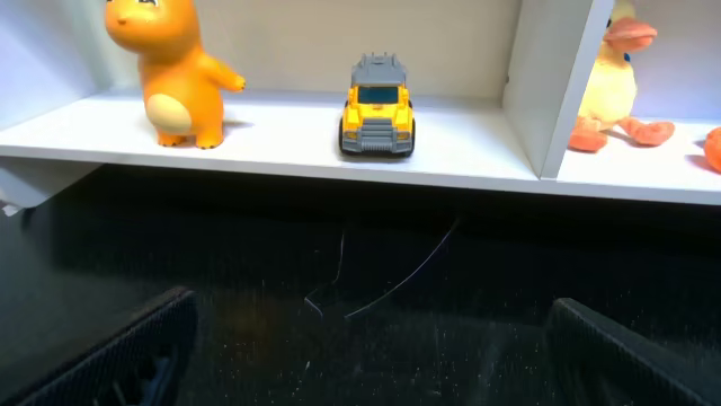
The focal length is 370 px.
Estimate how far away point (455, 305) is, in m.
0.29
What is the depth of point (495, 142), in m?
0.34
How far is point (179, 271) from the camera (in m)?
0.33
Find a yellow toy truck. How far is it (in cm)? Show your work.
Position in the image: (377, 107)
Endpoints: (346, 101), (412, 106)
Apparent span = sqrt((412 - 346)^2 + (106 - 101)^2) = 66 px
Actual span ≈ 5.2 cm
Depth = focal length * actual span / apparent span = 370 * 5.2 / 66 = 29.2 cm
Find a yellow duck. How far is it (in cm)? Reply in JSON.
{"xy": [614, 82], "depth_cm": 31.6}
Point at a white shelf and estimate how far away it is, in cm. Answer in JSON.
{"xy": [282, 158], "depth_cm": 31.3}
